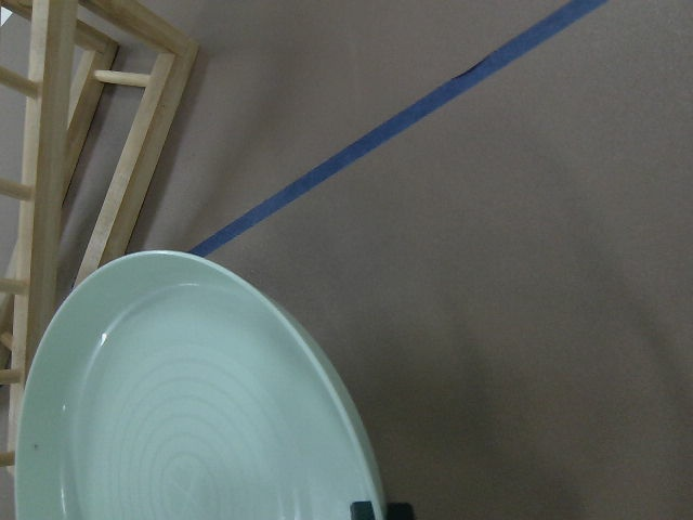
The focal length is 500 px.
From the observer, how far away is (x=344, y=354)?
0.769 ft

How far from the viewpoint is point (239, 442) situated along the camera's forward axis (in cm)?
20.4

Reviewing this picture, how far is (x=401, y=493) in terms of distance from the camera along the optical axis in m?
0.208

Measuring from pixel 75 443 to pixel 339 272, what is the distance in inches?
6.03

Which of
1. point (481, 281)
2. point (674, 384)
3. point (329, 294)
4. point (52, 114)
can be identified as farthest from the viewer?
point (52, 114)

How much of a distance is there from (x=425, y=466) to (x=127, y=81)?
331mm

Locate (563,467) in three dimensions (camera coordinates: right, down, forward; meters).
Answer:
(0.077, 0.073, 0.178)

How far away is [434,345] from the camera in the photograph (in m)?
0.212

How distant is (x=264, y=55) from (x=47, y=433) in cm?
23.8

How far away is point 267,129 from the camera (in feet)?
0.957

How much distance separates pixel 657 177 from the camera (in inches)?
7.12

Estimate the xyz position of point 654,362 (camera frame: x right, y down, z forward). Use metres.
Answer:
(0.104, 0.034, 0.169)

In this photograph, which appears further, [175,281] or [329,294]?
[329,294]

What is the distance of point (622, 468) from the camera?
16.9 cm

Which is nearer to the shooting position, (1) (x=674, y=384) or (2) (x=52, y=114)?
(1) (x=674, y=384)

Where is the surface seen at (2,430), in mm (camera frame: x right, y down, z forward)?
(-265, 130, 386)

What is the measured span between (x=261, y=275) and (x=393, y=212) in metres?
0.083

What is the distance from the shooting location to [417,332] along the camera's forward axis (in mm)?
218

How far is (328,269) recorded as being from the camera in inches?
9.81

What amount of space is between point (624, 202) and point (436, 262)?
0.247ft

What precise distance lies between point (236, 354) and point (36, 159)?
0.175 meters

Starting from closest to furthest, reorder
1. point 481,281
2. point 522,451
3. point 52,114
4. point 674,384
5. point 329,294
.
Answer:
point 674,384 → point 522,451 → point 481,281 → point 329,294 → point 52,114
